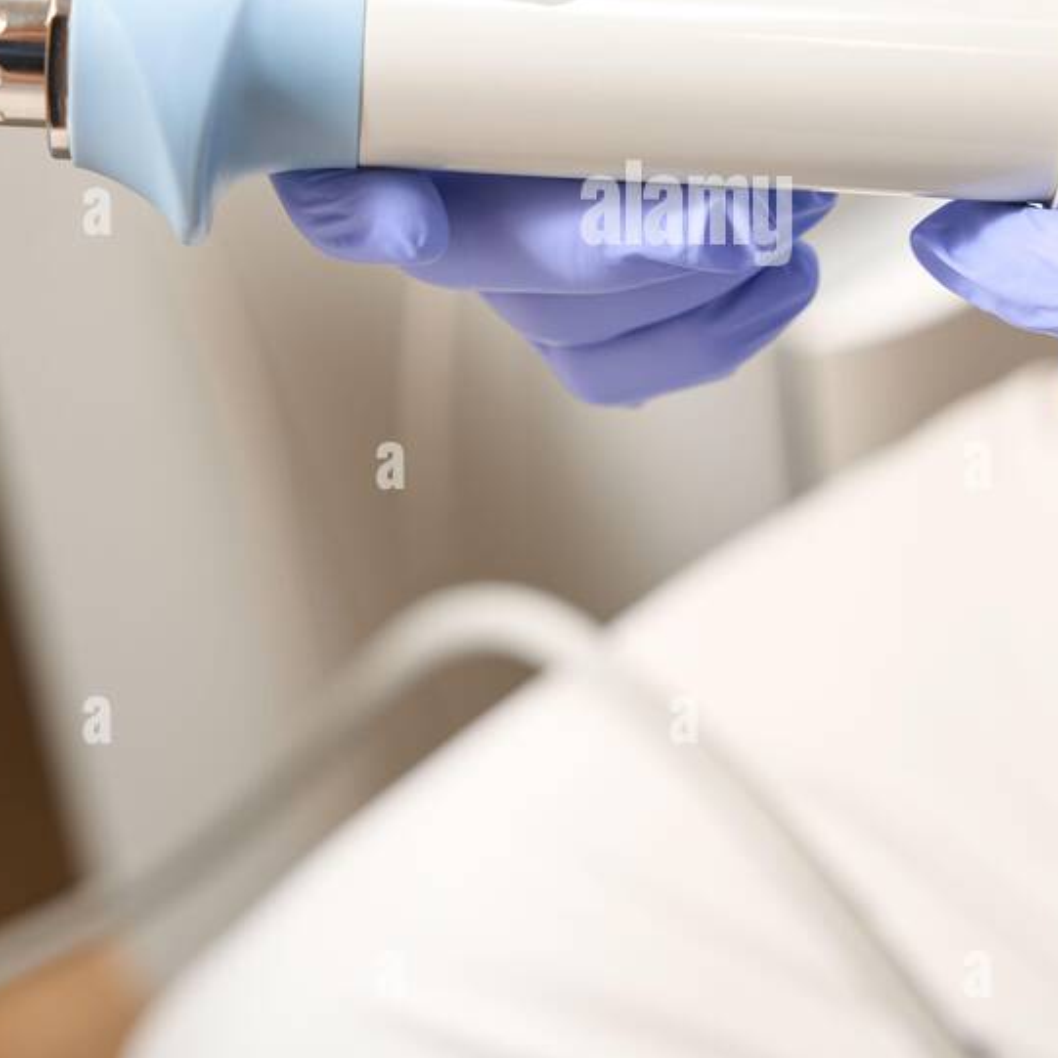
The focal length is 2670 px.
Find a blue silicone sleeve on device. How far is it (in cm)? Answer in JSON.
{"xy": [212, 55], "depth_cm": 34.2}
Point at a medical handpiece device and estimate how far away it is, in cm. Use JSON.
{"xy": [701, 75], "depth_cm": 35.5}
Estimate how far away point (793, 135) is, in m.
0.358
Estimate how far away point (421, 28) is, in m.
0.354
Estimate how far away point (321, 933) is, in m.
0.482
